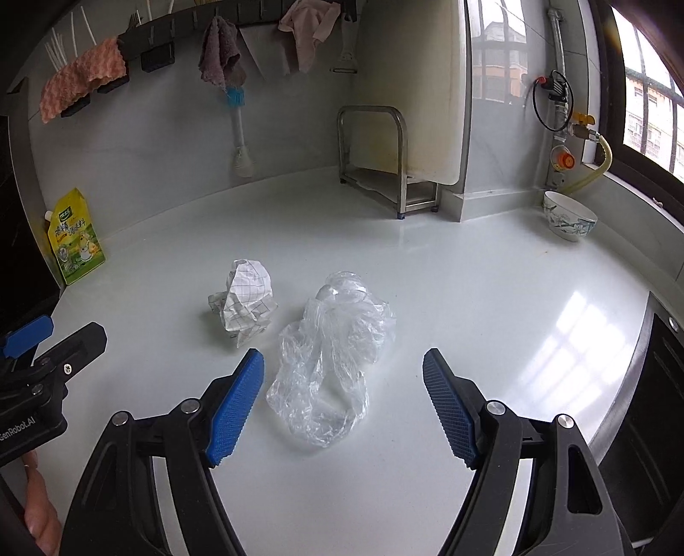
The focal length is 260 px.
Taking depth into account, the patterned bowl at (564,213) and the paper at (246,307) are 19 inches apart.
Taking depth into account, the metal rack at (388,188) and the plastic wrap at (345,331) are 12 inches apart.
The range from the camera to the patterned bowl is 12 inches.
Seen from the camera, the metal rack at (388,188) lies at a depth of 16 inches.
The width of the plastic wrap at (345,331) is 3 inches.
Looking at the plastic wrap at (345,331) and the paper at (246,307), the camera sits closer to the plastic wrap.
